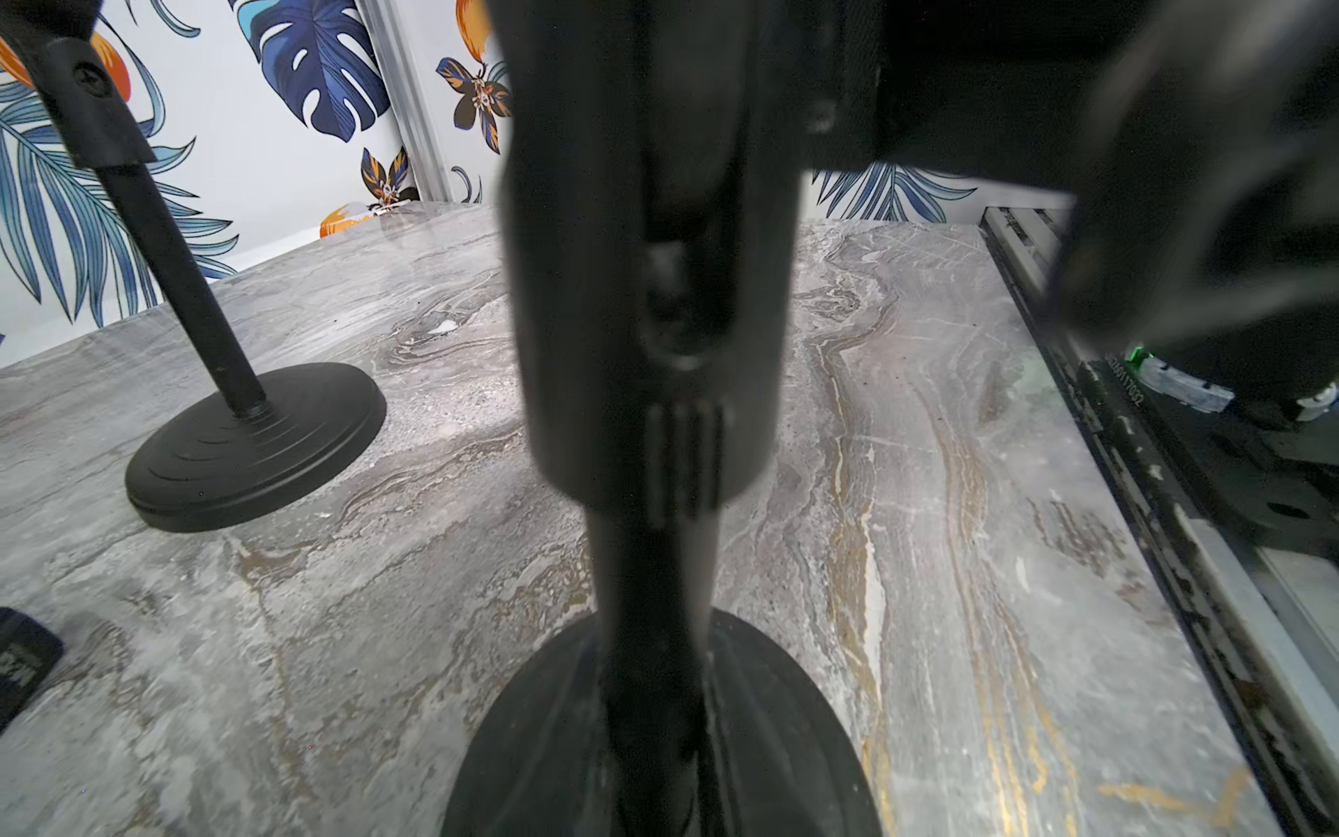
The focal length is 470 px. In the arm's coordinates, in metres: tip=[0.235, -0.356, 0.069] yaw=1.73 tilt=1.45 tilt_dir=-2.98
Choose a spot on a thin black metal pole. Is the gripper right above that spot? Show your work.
Thin black metal pole: pixel (127, 181)
Spot straight below the gripper: (676, 787)
Gap right in the image ≈ -0.214 m
Gap up in the image ≈ 0.156 m
Image right, in the arm's axes = (cos(yaw), sin(yaw)) = (cos(1.73), sin(1.73)) = (-0.159, 0.987)
Image up, in the arm's axes = (-sin(yaw), cos(yaw)) = (-0.987, -0.159)
Move = gap right × image right + gap up × image up = -0.214 × (-0.159, 0.987) + 0.156 × (-0.987, -0.159) = (-0.120, -0.236) m
Target = tip + move = (0.235, -0.356) + (-0.120, -0.236) = (0.115, -0.592) m
Length of the move = √((-0.120)² + (-0.236)²) = 0.265 m
Lined up (within 0.02 m)? 0.265 ≥ 0.02, so no
